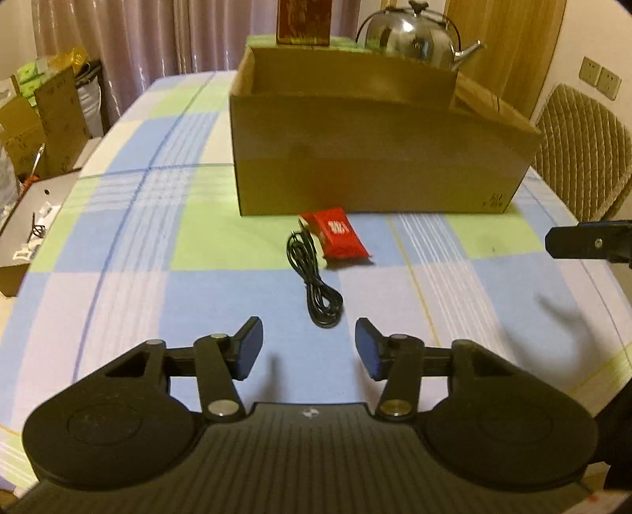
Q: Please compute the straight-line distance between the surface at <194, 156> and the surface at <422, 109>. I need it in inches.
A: about 11.4 inches
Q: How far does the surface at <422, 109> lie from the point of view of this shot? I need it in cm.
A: about 21.5 centimetres
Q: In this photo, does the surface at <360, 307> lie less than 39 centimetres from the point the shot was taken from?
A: yes
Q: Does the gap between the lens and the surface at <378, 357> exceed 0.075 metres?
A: yes
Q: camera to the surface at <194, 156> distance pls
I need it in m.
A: about 0.360 metres
